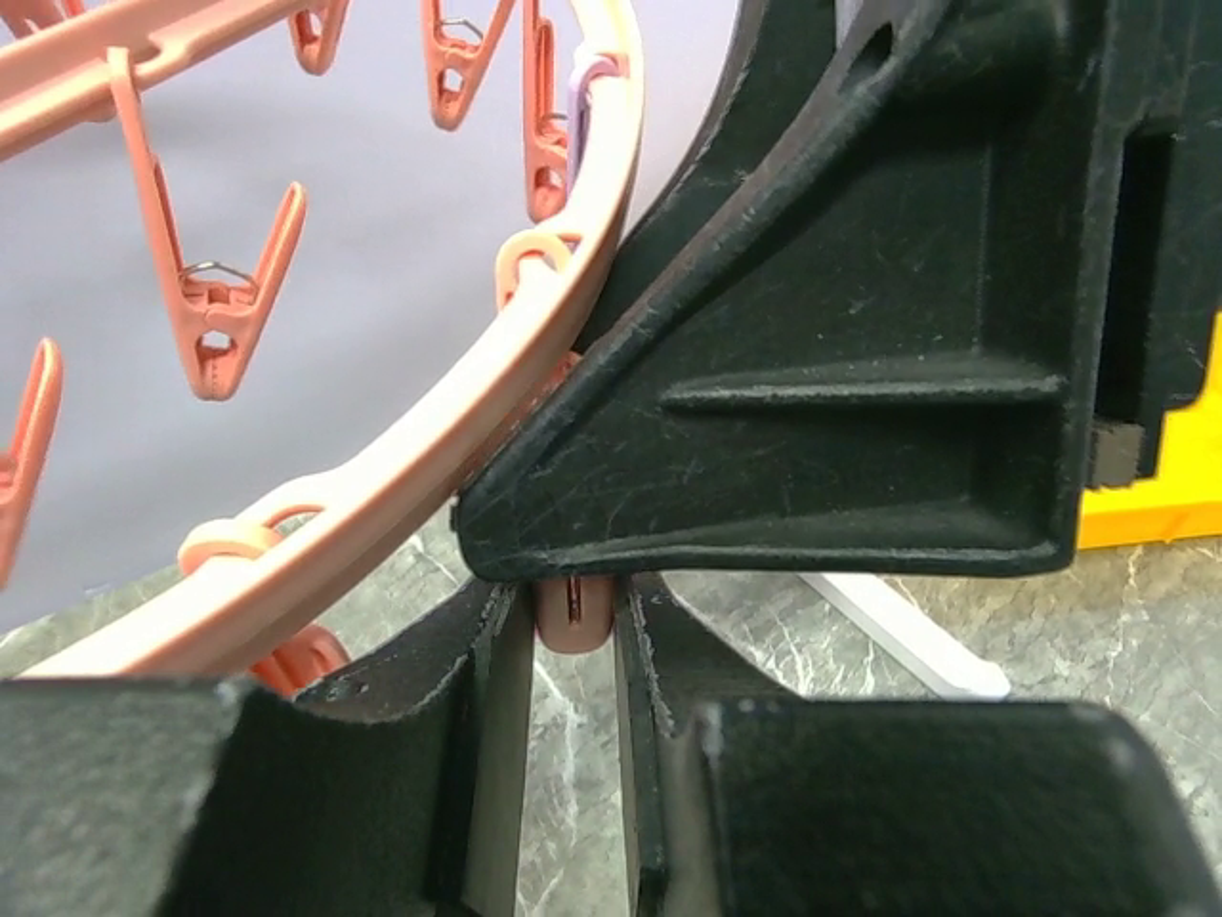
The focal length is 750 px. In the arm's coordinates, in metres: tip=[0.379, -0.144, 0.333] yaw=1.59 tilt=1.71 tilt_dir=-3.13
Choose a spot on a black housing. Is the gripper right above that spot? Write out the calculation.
Black housing: pixel (898, 285)
Going straight down, the gripper lands at: (578, 552)
Error right in the image: about 0.045 m
Error up in the image: about -0.012 m, after correcting for the viewing angle (in raw pixels, the point is above the landing spot)
Image right, in the arm's axes = (cos(yaw), sin(yaw)) = (cos(1.59), sin(1.59)) = (-0.019, 1.000)
Image up, in the arm's axes = (-sin(yaw), cos(yaw)) = (-1.000, -0.019)
Move = error right * image right + error up * image up = 0.045 * (-0.019, 1.000) + (-0.012) * (-1.000, -0.019) = (0.011, 0.045) m
New position = tip + move = (0.379, -0.144) + (0.011, 0.045) = (0.390, -0.099) m
Length of the move = sqrt(0.011^2 + 0.045^2) = 0.046 m
Lined up (within 0.02 m)? 0.046 >= 0.02, so no
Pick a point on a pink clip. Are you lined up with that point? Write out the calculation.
Pink clip: pixel (573, 608)
Going straight down, the gripper lands at: (578, 552)
Error right in the image: about 0.002 m
Error up in the image: about -0.036 m
Image right, in the arm's axes = (cos(yaw), sin(yaw)) = (cos(1.59), sin(1.59)) = (-0.019, 1.000)
Image up, in the arm's axes = (-sin(yaw), cos(yaw)) = (-1.000, -0.019)
Move = error right * image right + error up * image up = 0.002 * (-0.019, 1.000) + (-0.036) * (-1.000, -0.019) = (0.036, 0.003) m
New position = tip + move = (0.379, -0.144) + (0.036, 0.003) = (0.415, -0.141) m
Length of the move = sqrt(0.036^2 + 0.003^2) = 0.036 m
Lined up (within 0.02 m)? 0.036 >= 0.02, so no
